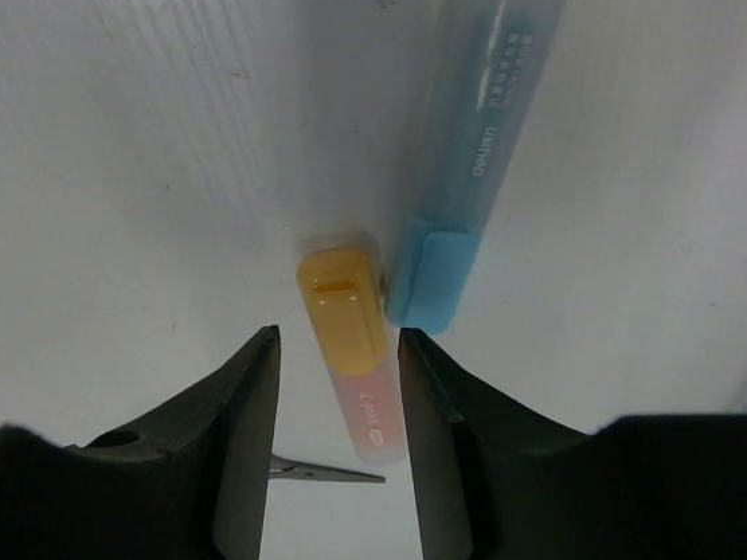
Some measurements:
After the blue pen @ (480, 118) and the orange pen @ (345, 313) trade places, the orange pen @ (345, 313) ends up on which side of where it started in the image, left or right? Right
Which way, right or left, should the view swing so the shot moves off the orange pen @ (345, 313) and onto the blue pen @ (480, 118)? Right
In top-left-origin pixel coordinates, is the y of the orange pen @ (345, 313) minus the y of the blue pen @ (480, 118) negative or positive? Positive
